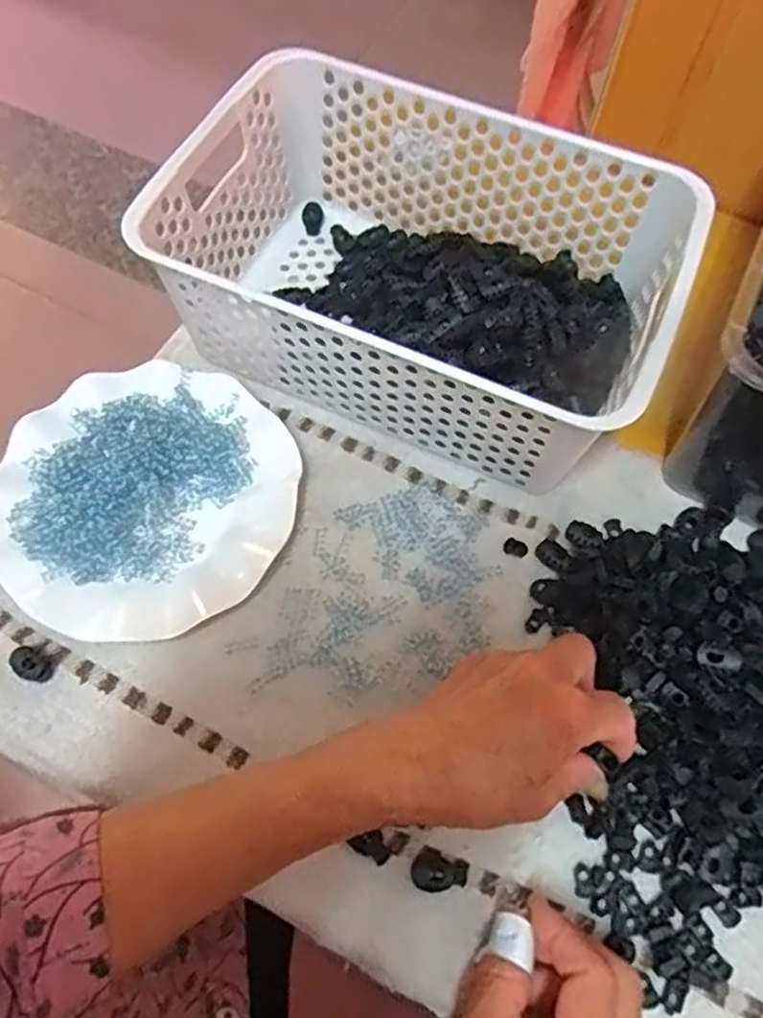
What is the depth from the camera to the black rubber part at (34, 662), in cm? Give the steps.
Edges: (8, 664), (54, 664)
Physical size across the view ≈ 2.6 cm
Size in pixels = 54 − 8 = 46 px
Focal length ≈ 690 px
Distance from the camera = focal length × physical size / size in pixels = 690 × 2.6 / 46 = 39.0 cm
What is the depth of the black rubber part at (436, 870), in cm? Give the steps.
Edges: (410, 869), (469, 869)
Physical size across the view ≈ 3.1 cm
Size in pixels = 469 − 410 = 59 px
Distance from the camera = focal length × physical size / size in pixels = 690 × 3.1 / 59 = 36.3 cm
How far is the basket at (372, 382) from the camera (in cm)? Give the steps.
Edges: (158, 168), (669, 353)
Physical size across the view ≈ 35.9 cm
Size in pixels = √((669 − 158)² + (353 − 168)²) = 543 px
Distance from the camera = focal length × physical size / size in pixels = 690 × 35.9 / 543 = 45.6 cm
